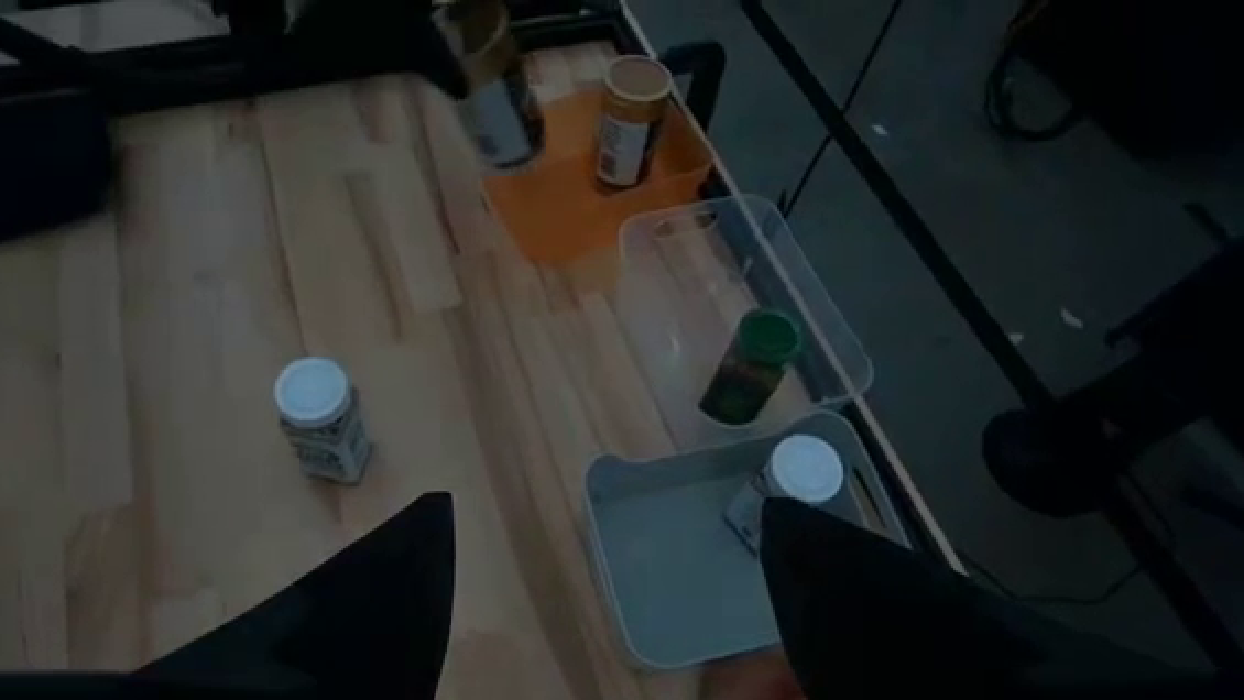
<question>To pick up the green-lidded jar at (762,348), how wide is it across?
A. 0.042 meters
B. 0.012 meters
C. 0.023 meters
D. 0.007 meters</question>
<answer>A.</answer>
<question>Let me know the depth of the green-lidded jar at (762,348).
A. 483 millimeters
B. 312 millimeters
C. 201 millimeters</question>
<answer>A.</answer>
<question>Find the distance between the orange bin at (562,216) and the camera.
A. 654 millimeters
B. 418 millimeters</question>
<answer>A.</answer>
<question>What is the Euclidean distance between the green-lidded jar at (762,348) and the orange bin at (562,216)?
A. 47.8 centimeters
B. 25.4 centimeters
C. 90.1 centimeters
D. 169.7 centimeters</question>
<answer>B.</answer>
